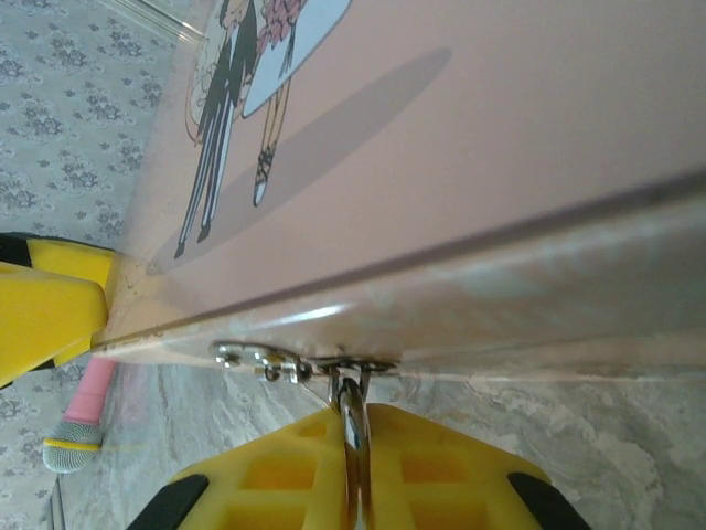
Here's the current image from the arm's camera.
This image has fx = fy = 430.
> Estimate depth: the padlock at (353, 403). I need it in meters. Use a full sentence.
The padlock at (353, 403) is at a depth of 0.080 m.
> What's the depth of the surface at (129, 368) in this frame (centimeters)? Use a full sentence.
The camera is separated from the surface at (129, 368) by 45.6 cm.
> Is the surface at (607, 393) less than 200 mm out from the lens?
Yes
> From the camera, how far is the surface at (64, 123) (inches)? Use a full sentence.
From the viewpoint of this photo, the surface at (64, 123) is 24.6 in away.
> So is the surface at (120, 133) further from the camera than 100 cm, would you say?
No
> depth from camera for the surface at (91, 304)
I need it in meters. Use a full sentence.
The estimated depth of the surface at (91, 304) from the camera is 0.134 m.
